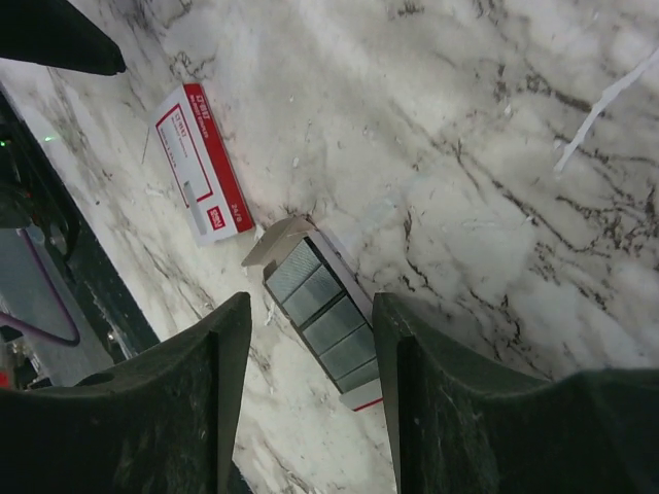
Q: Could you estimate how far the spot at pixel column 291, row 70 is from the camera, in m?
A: 0.146m.
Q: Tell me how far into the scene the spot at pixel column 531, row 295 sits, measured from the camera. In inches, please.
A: 4.6in.
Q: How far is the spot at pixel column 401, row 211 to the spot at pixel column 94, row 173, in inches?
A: 9.8in.
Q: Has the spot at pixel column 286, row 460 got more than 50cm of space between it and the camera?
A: No.
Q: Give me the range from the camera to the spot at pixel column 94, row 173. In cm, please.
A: 28.7cm.
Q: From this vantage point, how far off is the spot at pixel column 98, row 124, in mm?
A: 258mm.
